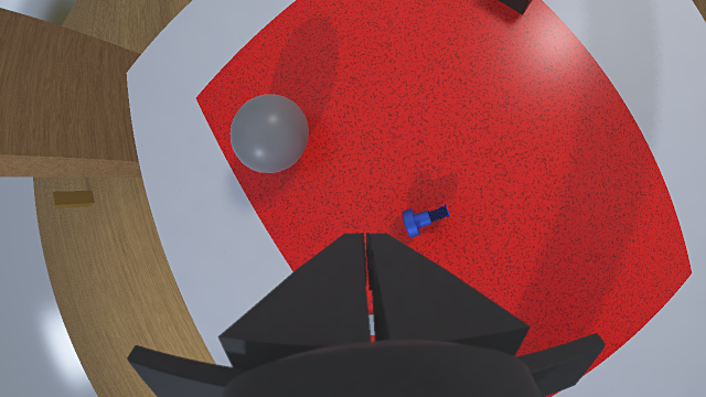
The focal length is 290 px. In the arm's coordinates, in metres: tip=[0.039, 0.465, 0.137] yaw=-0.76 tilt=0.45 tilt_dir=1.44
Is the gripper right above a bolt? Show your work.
Bolt: at (423, 218)
Spot straight below the gripper: (397, 216)
Gap right in the picture: about 0.022 m
Gap up in the picture: about 0.000 m
Picture right, in the arm's axes = (cos(yaw), sin(yaw)) = (cos(-0.76), sin(-0.76)) = (0.725, -0.689)
Picture up, in the arm's axes = (-sin(yaw), cos(yaw)) = (0.689, 0.725)
Move = gap right * picture right + gap up * picture up = 0.022 * (0.725, -0.689) + 0.000 * (0.689, 0.725) = (0.016, -0.015) m
Target = tip + move = (0.039, 0.465) + (0.016, -0.015) = (0.055, 0.450) m
Length of the move = sqrt(0.016^2 + (-0.015)^2) = 0.022 m
Lined up (within 0.02 m)? 0.022 >= 0.02, so no
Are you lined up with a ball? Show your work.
Ball: at (269, 133)
Spot straight below the gripper: (397, 216)
Gap right in the picture: about -0.084 m
Gap up in the picture: about 0.064 m
Picture right, in the arm's axes = (cos(yaw), sin(yaw)) = (cos(-0.76), sin(-0.76)) = (0.725, -0.689)
Picture up, in the arm's axes = (-sin(yaw), cos(yaw)) = (0.689, 0.725)
Move = gap right * picture right + gap up * picture up = -0.084 * (0.725, -0.689) + 0.064 * (0.689, 0.725) = (-0.017, 0.104) m
Target = tip + move = (0.039, 0.465) + (-0.017, 0.104) = (0.022, 0.569) m
Length of the move = sqrt((-0.017)^2 + 0.104^2) = 0.105 m
Lined up (within 0.02 m)? 0.105 >= 0.02, so no
